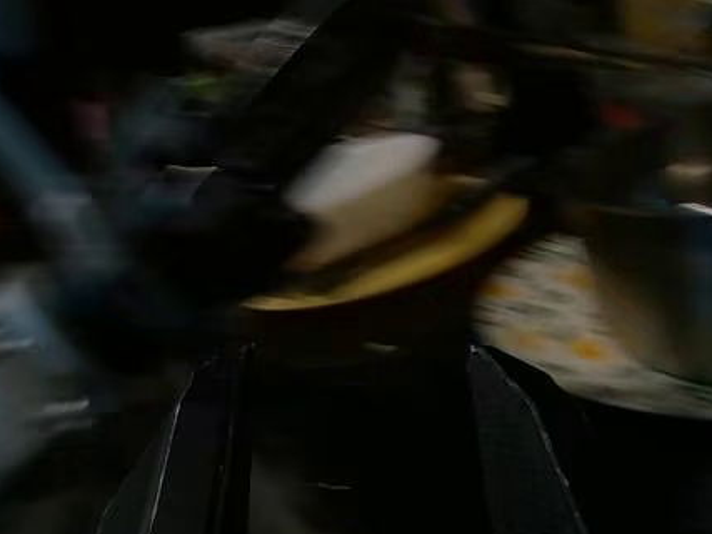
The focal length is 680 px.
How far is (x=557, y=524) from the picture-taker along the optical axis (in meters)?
0.075

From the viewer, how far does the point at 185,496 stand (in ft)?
0.232

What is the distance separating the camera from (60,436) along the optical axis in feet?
0.663

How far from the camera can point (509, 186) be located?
456 millimetres

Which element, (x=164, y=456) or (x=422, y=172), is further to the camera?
(x=422, y=172)

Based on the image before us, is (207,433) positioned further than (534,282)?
No

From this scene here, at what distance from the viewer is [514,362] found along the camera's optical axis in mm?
100

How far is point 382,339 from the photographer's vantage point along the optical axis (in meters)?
0.365

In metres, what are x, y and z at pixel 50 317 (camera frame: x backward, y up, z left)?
(-0.195, -0.015, 0.090)

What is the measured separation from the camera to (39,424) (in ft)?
0.662

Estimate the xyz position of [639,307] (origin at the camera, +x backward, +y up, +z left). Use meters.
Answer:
(-0.257, -0.015, -0.103)

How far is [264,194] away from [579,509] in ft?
0.392

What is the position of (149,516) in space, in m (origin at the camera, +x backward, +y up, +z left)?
(-0.069, -0.026, 0.021)

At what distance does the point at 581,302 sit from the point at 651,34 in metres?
0.370

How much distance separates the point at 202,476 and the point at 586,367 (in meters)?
0.227

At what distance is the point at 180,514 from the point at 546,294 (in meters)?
0.272

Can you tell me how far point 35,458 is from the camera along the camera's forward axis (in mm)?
205

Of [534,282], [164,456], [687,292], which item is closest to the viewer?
[164,456]

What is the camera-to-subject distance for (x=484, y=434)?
0.325ft

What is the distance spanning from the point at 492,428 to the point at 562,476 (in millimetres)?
20

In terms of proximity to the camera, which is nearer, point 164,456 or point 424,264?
point 164,456

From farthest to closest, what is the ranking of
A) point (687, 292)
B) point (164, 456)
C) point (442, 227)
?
point (442, 227)
point (687, 292)
point (164, 456)

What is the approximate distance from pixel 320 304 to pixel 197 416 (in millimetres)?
313
